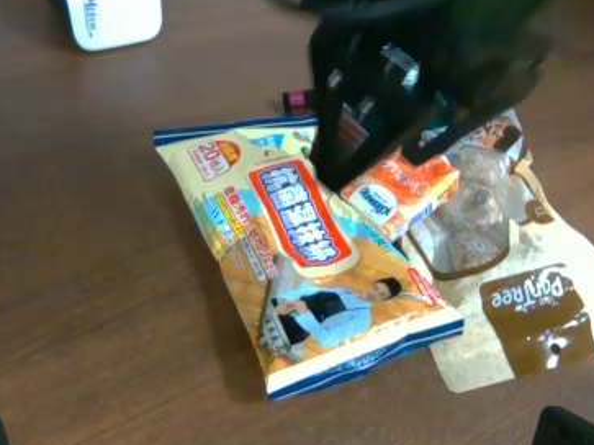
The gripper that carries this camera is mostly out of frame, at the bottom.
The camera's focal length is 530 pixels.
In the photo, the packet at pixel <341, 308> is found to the right of the gripper.
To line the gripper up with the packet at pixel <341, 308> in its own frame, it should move 4 cm to the right and 10 cm down.
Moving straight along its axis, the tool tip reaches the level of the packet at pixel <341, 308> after 21 cm.
